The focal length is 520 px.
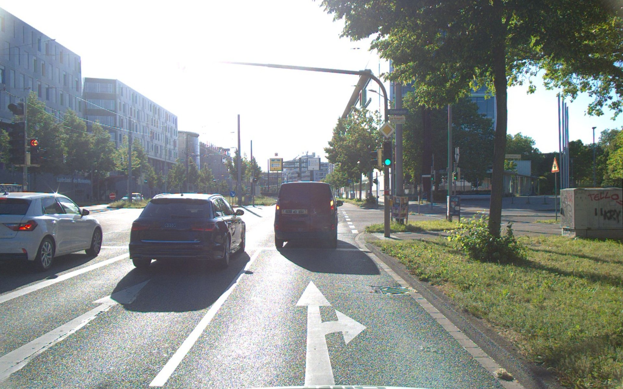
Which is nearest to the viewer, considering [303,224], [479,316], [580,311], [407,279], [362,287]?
[580,311]

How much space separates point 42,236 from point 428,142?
187 ft

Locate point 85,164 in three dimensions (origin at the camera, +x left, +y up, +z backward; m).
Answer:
(33.53, 3.73, -75.97)

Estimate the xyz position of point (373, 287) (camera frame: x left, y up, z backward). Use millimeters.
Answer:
(-925, -1496, -8557)

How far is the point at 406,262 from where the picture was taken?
34.3 feet

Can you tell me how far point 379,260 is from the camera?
39.7ft

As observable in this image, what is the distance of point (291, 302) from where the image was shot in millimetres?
7380

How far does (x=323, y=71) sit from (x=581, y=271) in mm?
11221

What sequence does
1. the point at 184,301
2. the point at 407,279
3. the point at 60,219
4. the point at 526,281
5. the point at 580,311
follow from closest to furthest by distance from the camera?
the point at 580,311
the point at 184,301
the point at 526,281
the point at 407,279
the point at 60,219

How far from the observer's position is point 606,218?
1477 centimetres

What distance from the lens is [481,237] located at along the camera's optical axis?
1096 cm

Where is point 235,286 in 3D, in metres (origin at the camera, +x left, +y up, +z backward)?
(1.32, -1.47, -8.50)

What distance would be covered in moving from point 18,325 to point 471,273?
631 centimetres

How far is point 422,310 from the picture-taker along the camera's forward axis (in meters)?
7.02

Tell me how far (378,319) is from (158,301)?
312 centimetres

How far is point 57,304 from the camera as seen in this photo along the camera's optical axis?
7011 millimetres

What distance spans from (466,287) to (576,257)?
15.0ft

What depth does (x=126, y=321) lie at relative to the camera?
6.20 m

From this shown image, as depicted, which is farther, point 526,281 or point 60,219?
point 60,219

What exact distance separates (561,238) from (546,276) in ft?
22.2

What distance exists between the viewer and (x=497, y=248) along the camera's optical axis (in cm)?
1066

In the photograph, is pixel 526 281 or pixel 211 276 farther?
pixel 211 276

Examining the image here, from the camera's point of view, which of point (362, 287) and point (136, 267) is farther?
point (136, 267)
